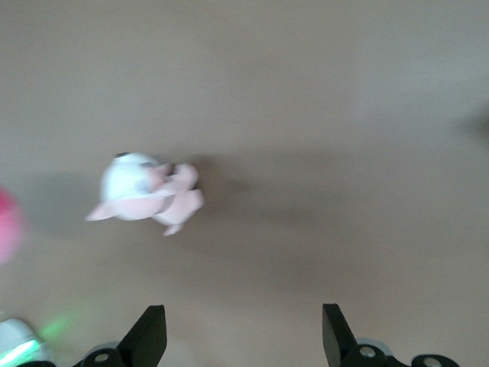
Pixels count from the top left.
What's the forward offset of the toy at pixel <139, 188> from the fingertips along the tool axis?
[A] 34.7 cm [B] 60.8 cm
[A] 34.7 cm
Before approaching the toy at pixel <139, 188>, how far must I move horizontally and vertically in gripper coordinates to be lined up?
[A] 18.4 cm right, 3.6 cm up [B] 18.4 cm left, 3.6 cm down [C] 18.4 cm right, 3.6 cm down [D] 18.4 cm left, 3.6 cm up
[D] 18.4 cm left, 3.6 cm up
